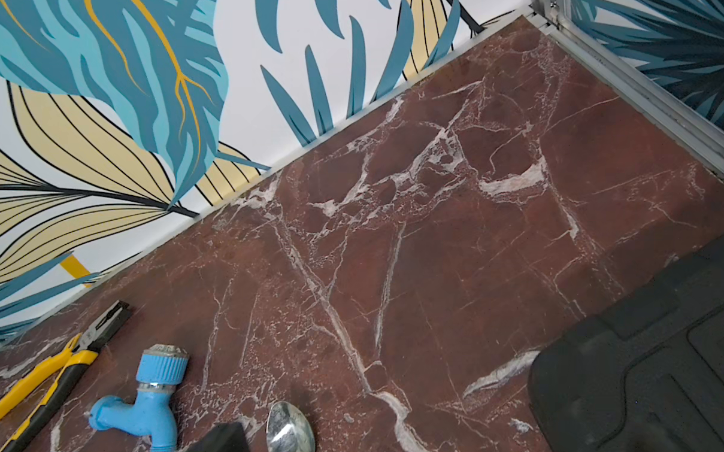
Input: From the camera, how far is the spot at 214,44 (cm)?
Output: 44
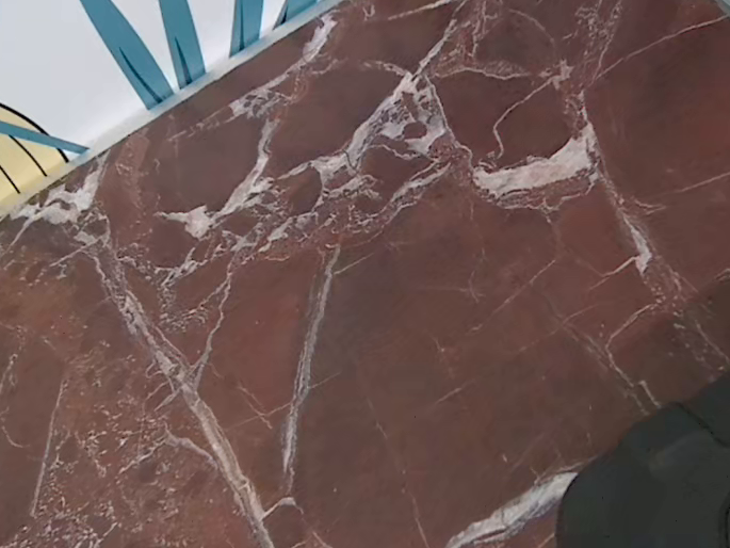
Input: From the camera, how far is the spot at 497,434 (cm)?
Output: 31
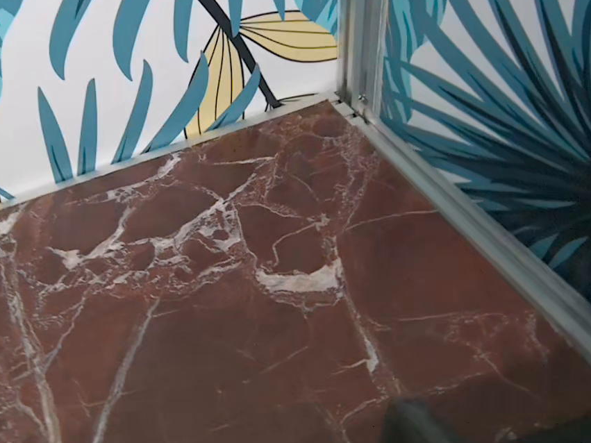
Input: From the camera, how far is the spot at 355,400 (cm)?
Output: 33
